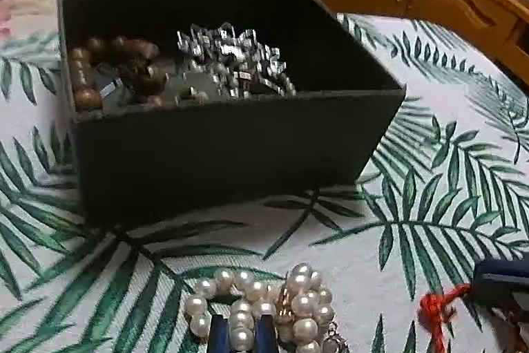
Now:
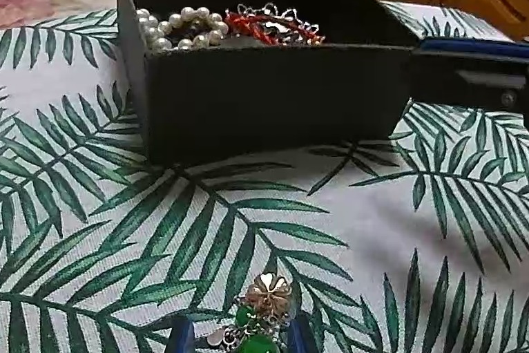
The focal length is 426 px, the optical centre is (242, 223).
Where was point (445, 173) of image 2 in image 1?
[415, 220]
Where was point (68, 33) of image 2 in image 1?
[7, 61]
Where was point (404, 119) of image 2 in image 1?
[371, 159]
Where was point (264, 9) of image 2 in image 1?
[221, 30]
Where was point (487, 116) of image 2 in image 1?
[460, 147]
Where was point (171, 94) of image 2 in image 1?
[105, 159]
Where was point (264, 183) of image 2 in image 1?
[215, 247]
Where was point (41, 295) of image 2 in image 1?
out of view
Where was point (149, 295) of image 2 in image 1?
out of view
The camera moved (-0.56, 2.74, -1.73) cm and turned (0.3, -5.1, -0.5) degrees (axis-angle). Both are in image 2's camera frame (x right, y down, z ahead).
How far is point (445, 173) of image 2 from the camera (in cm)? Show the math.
In image 1: (415, 220)
Lens distortion: too large to triangulate
Depth ≈ 20.7 cm
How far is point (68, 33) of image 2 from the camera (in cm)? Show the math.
In image 1: (7, 61)
Lens distortion: too large to triangulate
Depth ≈ 23.8 cm
